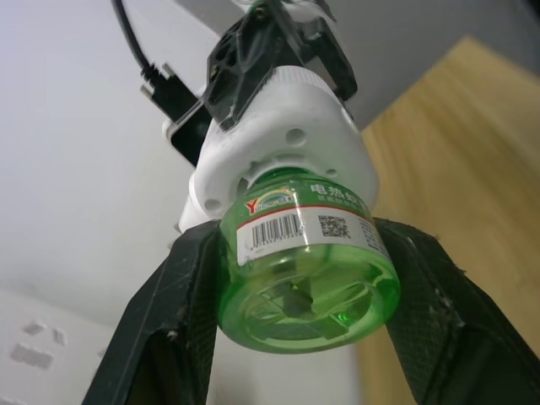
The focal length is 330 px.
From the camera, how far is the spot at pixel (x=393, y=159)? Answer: 0.512 m
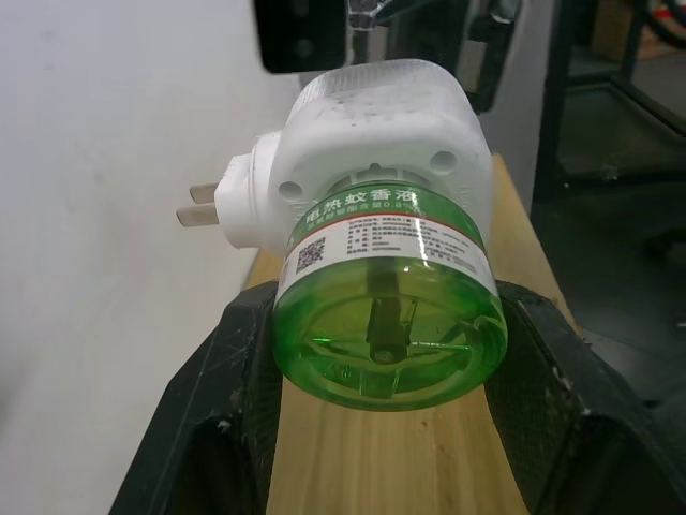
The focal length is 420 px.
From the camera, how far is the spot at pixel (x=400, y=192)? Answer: 0.078 m
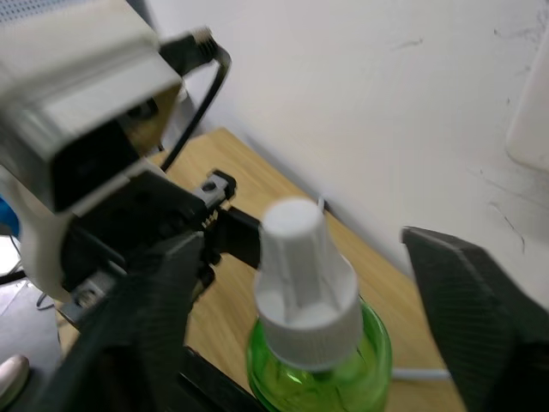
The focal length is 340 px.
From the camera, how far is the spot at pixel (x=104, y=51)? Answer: 0.083 m
